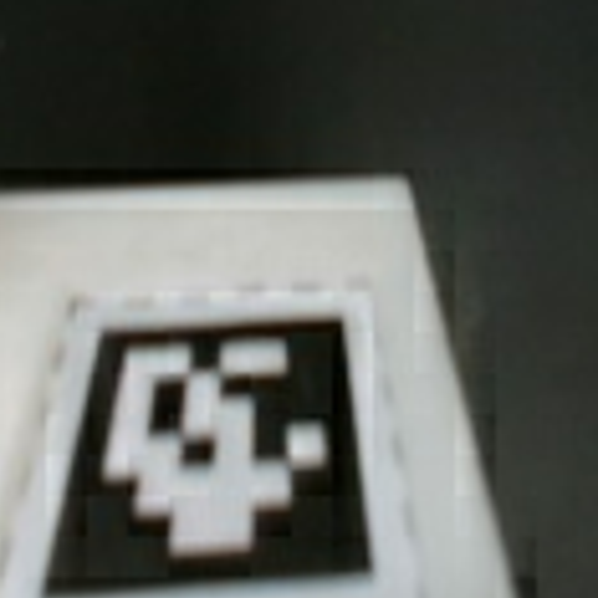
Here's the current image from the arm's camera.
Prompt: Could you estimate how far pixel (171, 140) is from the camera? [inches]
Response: I'd estimate 5.1 in.

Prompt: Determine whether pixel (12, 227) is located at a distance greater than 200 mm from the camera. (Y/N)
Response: N

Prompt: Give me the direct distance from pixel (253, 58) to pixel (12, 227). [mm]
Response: Around 57 mm.

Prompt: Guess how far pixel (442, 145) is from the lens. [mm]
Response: I'd estimate 132 mm.

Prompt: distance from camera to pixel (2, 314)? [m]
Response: I'd say 0.068 m.

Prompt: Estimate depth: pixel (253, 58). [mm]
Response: About 127 mm.

